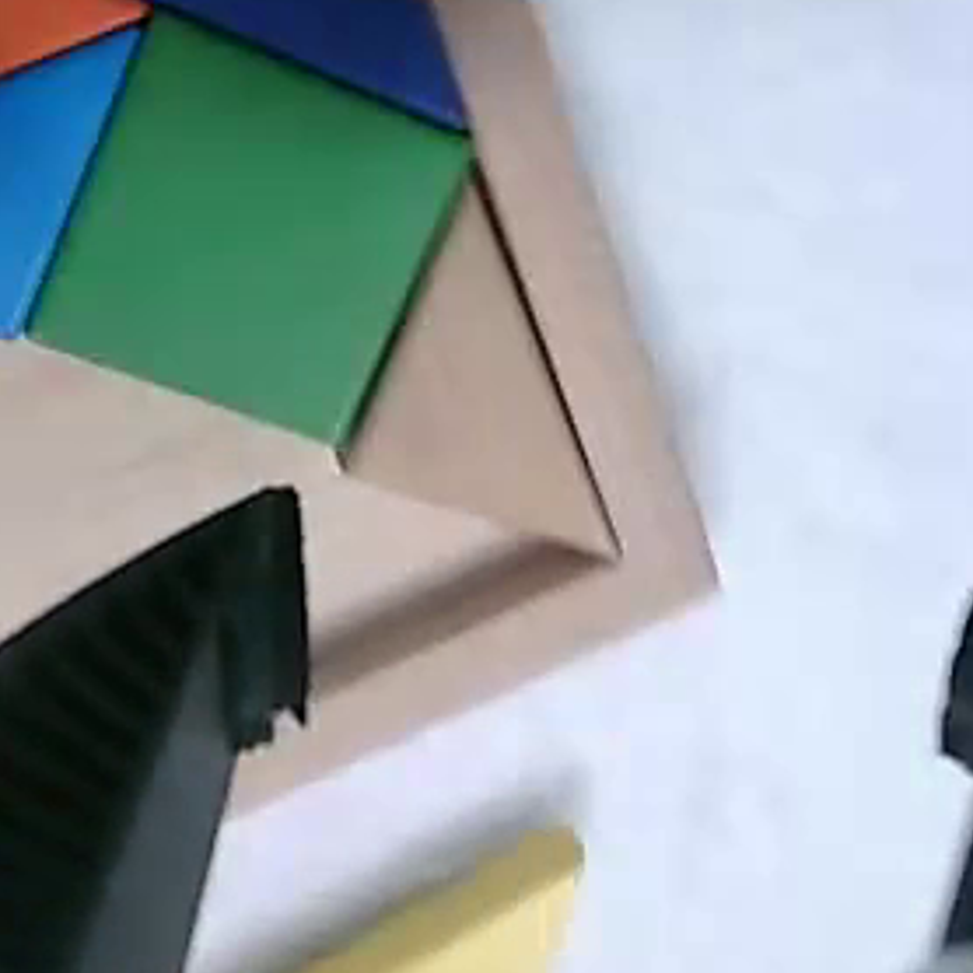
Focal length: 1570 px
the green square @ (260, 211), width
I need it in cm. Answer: 3.4 centimetres.
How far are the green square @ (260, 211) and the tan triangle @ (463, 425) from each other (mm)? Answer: 38 millimetres.
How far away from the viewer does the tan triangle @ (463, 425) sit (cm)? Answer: 17.7 centimetres.
